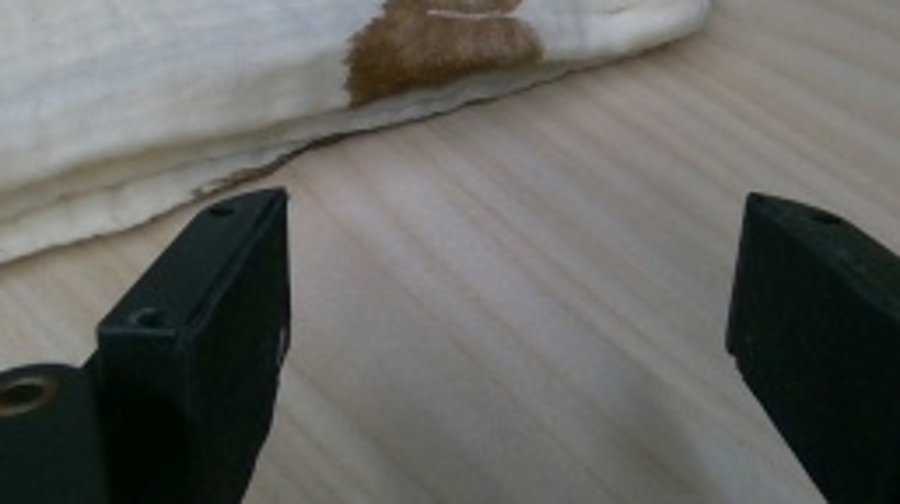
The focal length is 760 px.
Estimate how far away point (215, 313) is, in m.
0.07
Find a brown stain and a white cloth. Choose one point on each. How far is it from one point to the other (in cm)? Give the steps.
Brown stain: at (446, 36), depth ≈ 14.9 cm
White cloth: at (1, 82), depth ≈ 15.4 cm
Difference across the image ≈ 9.1 cm
Depth difference = 15.4 − 14.9 = 0.5 cm
Straight-line distance = √(difference across the image² + depth difference²) = √(9.1² + 0.5²) = 9.1 cm
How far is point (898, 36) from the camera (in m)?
0.16
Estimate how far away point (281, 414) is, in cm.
12.1
